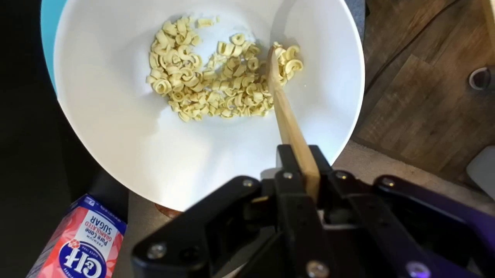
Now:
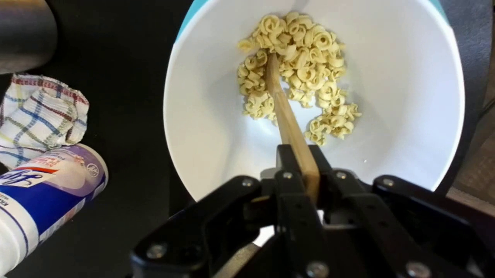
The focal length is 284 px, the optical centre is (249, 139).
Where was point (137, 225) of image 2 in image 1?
[33, 216]
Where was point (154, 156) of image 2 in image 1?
[41, 139]
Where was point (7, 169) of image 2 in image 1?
out of view
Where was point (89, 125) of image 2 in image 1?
out of view
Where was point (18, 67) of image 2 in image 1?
out of view
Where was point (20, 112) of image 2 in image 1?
out of view
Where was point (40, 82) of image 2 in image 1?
out of view
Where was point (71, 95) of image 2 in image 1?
out of view
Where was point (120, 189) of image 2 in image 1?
[4, 179]
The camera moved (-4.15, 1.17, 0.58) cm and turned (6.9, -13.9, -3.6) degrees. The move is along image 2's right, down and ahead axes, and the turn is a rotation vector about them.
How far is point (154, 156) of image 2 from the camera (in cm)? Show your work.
Same point in image 1: (41, 139)
Lens distortion: small
Without the rotation = (41, 139) rotated by (-6.9, 13.9, 3.6) degrees = (131, 162)
Shift in x = 131 - 154 = -23 px
Pixels from centre = 131 - 249 = -118 px
Depth = (focal length * move right - pixels from centre * move ahead) / shift = (284 * (-4.15) - (-118) * 0.58) / (-23) = (-1178.6 - (-68.44)) / (-23) = -1110.16 / (-23) = 48.3 cm
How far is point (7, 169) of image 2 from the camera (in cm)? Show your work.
Same point in image 1: out of view, so can't triangulate
Depth: about 51.8 cm
